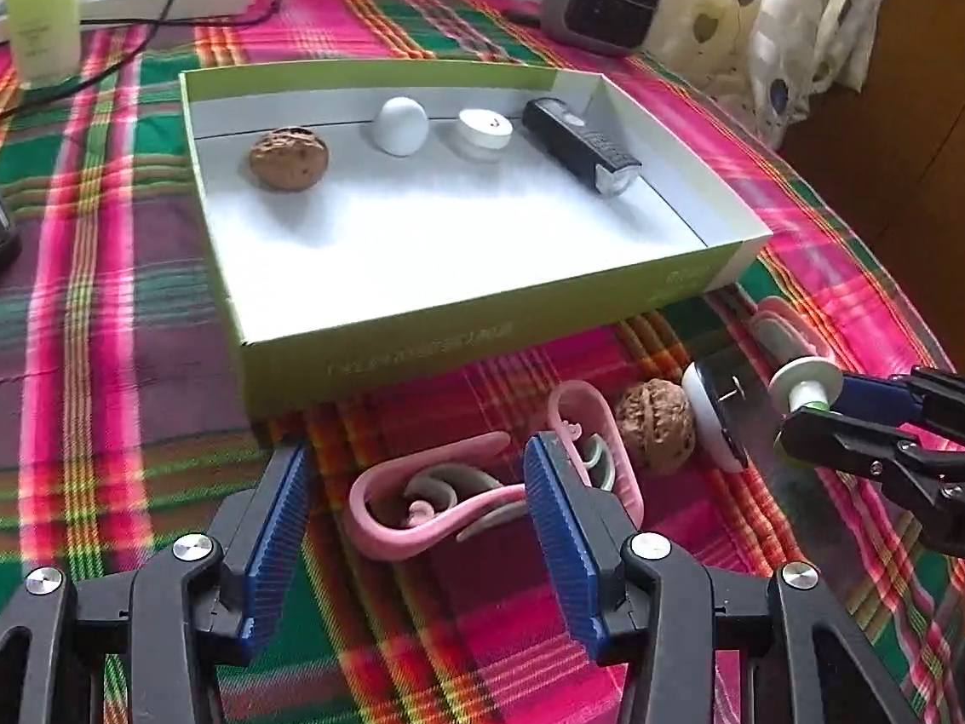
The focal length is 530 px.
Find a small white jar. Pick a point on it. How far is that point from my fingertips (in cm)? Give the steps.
Where the fingertips would meet: at (417, 448), depth ≈ 13.1 cm
Small white jar: at (485, 134), depth ≈ 22.9 cm
Ahead = object depth - fingertip depth = 22.9 - 13.1 = 9.8 cm
Right of the fingertips ≈ 3.1 cm
Down from the fingertips ≈ -11.6 cm
Total distance = √(ahead² + right² + down²) = √(9.8² + 3.1² + (-11.6)²) = 15.5 cm
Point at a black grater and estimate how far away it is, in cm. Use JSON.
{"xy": [580, 144], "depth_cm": 24.3}
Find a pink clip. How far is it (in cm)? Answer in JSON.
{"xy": [424, 525], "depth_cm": 11.8}
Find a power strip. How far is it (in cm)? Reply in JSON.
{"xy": [121, 2], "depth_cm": 28.4}
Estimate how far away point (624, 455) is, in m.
0.136
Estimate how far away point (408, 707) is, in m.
0.097
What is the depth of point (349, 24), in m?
0.353
